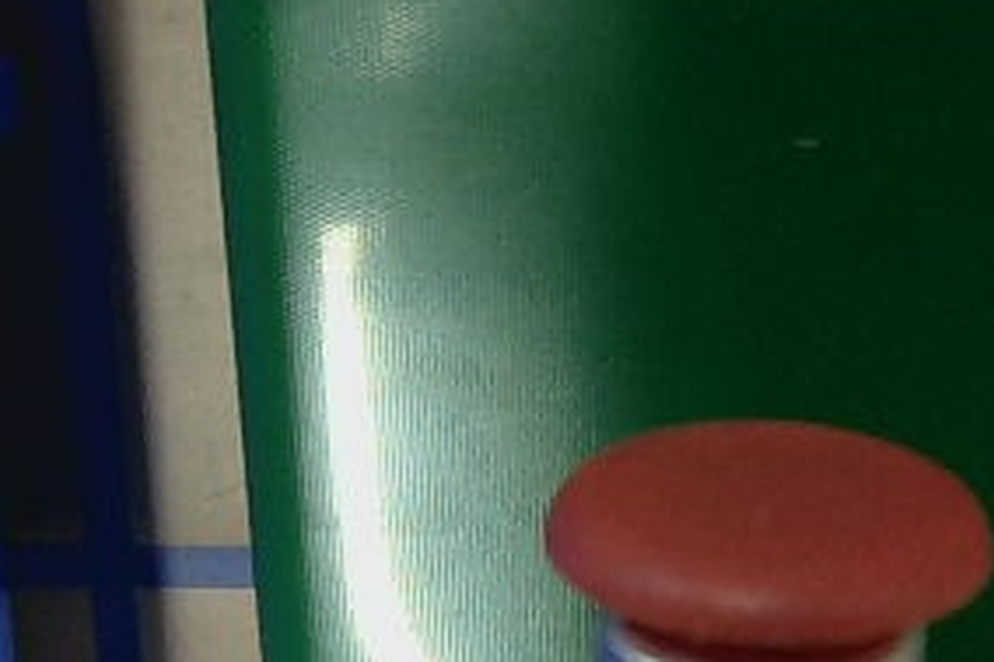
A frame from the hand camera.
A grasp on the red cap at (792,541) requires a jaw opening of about 39 millimetres.
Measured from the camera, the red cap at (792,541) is 138 millimetres away.
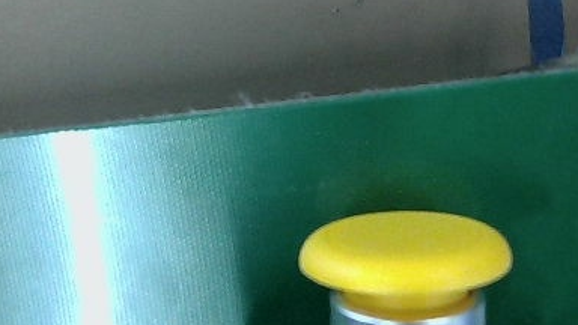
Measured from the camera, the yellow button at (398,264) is 125 millimetres away.
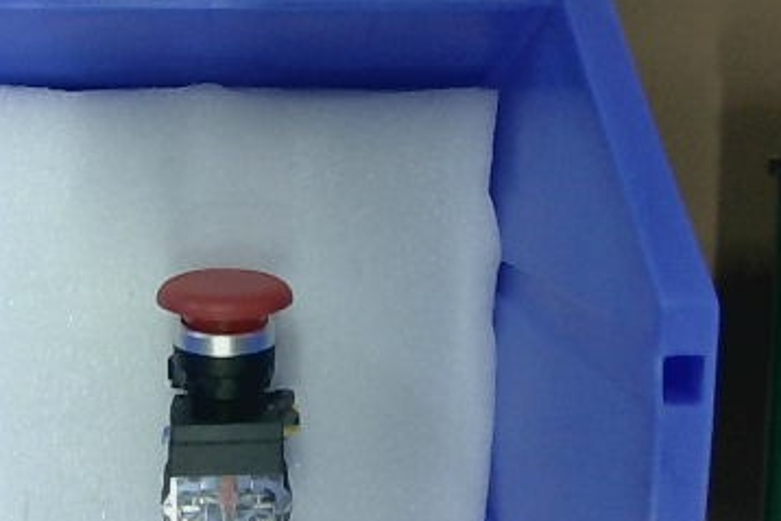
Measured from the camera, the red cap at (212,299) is 271 millimetres away.
